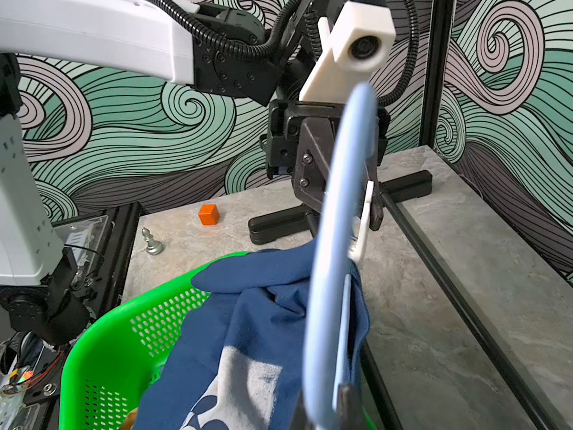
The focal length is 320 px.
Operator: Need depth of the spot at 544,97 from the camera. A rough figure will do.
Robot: ~46 centimeters
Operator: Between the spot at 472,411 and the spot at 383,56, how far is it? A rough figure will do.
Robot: ~40 centimeters
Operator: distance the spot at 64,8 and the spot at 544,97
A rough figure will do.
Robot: ~61 centimeters
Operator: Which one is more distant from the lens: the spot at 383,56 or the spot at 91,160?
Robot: the spot at 91,160
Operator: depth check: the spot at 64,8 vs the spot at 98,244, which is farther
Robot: the spot at 98,244
